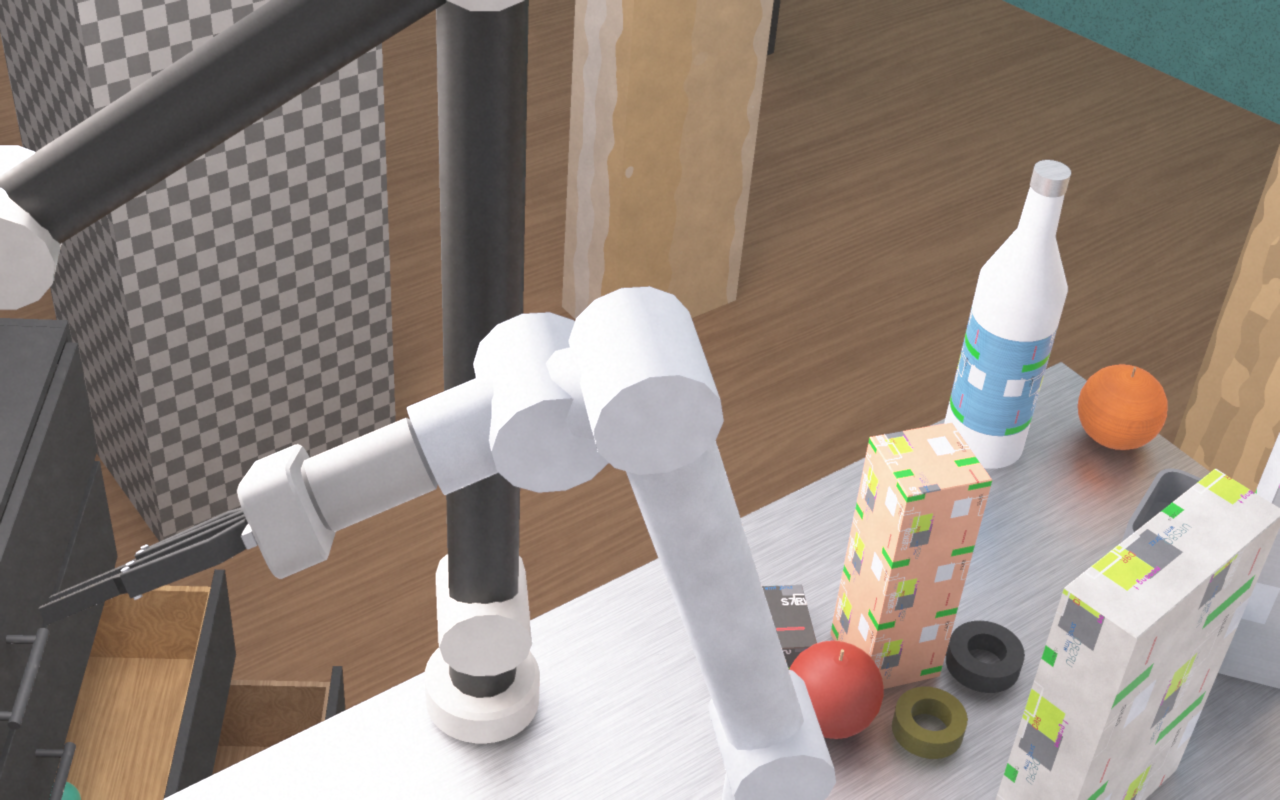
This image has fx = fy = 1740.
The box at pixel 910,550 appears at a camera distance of 128 centimetres.
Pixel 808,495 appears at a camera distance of 156 centimetres.
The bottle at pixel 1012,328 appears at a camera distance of 149 centimetres.
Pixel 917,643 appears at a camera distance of 136 centimetres.
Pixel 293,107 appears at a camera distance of 236 centimetres.
